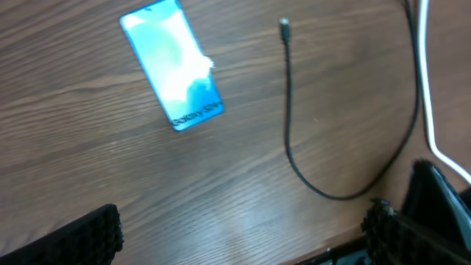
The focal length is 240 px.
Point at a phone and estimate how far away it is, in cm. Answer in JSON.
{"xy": [175, 65], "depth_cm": 30.7}
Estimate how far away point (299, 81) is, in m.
0.35
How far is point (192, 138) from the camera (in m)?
0.33
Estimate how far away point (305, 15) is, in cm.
33.0
